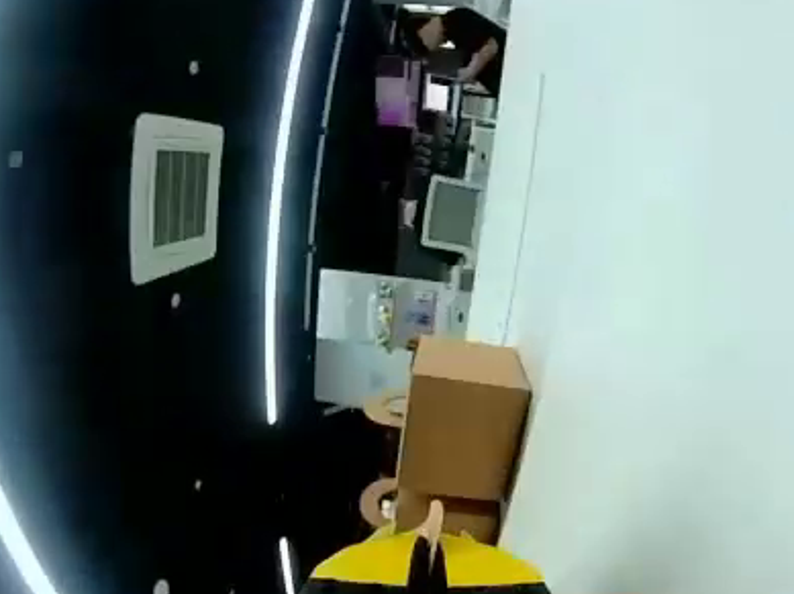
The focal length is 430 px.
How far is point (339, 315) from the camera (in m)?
4.343
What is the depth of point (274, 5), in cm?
266.5
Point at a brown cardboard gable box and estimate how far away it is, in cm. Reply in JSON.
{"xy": [466, 411], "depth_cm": 28.0}
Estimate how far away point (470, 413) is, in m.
0.281
